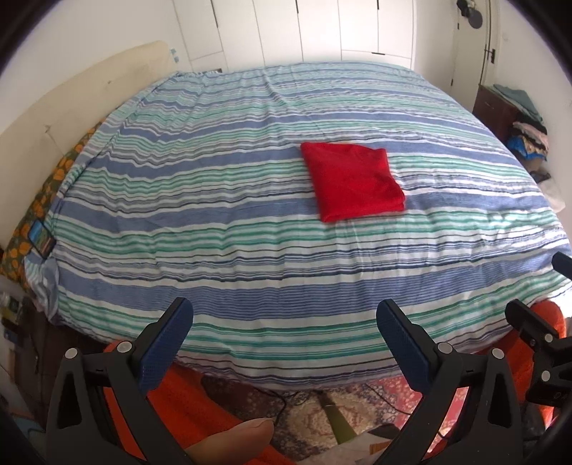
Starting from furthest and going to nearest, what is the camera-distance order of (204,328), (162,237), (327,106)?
(327,106) → (162,237) → (204,328)

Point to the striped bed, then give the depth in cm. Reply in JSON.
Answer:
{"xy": [214, 222], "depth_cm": 43.7}

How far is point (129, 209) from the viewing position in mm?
491

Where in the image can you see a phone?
[42, 241]

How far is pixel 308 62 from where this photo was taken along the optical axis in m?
1.18

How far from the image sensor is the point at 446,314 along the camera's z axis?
25.7 centimetres

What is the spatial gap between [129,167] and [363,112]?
808mm

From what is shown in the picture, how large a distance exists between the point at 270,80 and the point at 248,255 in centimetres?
107.4

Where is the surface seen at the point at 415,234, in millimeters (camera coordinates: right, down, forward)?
(245, -4, 358)

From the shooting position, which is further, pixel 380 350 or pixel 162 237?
pixel 162 237

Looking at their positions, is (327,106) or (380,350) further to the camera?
(327,106)

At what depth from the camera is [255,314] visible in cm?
31.5

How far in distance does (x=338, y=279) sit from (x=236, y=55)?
228.0 centimetres

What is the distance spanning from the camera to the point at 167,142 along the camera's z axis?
658 millimetres

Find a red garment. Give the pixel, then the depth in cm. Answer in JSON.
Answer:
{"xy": [352, 180], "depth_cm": 42.3}

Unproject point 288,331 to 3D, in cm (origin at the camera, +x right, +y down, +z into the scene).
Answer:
(0.7, 13.6, 29.4)

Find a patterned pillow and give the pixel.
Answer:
(53, 186)

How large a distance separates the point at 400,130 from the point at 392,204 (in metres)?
0.35

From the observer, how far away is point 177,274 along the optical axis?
0.37 m

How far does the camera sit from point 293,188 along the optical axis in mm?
458

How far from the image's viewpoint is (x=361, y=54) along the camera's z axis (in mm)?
1477
